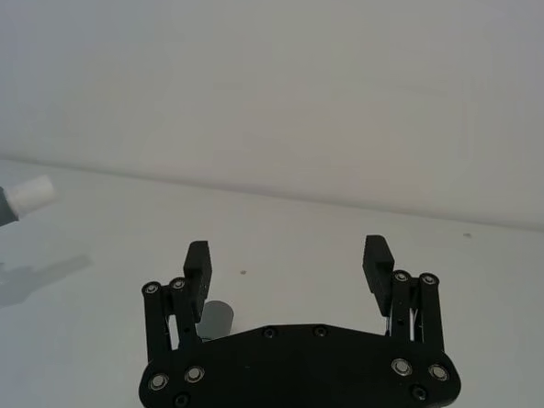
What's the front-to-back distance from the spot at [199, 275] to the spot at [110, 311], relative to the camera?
138mm
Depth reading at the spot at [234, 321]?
284mm
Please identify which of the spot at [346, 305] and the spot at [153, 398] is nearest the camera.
The spot at [153, 398]
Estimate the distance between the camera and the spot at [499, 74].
332mm
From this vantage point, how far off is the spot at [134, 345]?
270mm
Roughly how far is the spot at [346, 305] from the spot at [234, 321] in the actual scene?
94mm
